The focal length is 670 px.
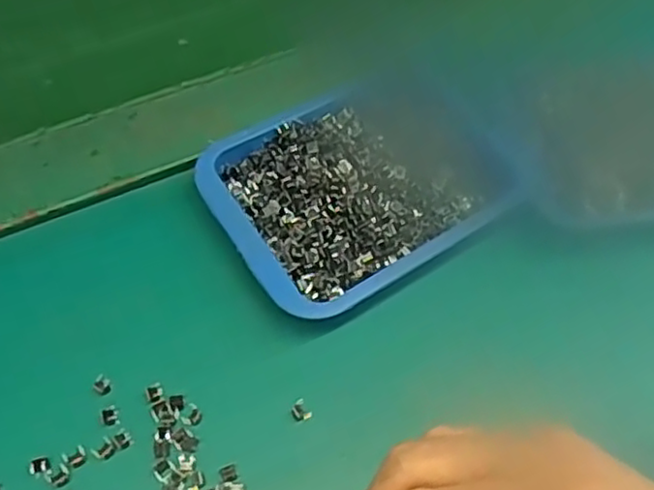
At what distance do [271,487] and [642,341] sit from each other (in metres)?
0.199

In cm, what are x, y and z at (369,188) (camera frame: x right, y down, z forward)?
(2.2, -2.9, 34.7)

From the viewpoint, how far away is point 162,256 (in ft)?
1.159

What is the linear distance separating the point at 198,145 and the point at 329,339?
137mm

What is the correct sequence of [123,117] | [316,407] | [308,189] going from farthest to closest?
[123,117] → [308,189] → [316,407]

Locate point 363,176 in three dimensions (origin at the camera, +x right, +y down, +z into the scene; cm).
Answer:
(1.9, -3.5, 34.9)

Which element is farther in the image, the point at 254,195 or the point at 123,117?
the point at 123,117

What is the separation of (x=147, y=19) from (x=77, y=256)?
179 millimetres

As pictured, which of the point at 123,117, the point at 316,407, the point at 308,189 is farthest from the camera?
the point at 123,117

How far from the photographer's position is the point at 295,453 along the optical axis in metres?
0.302

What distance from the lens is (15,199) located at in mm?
356

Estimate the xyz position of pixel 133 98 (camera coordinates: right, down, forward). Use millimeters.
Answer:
(-117, -89, 412)

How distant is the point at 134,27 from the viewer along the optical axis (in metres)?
0.441

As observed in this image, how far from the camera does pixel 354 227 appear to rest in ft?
1.113

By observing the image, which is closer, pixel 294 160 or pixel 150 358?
pixel 150 358

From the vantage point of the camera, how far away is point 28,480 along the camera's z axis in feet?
0.951

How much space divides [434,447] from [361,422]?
0.115 m

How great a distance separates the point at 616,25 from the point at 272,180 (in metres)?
0.560

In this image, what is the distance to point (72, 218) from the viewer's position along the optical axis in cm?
36.0

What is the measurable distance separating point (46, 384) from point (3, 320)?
42 millimetres

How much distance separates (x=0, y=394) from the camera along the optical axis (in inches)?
12.17

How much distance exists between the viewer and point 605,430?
313mm

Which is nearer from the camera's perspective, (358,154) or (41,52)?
(358,154)
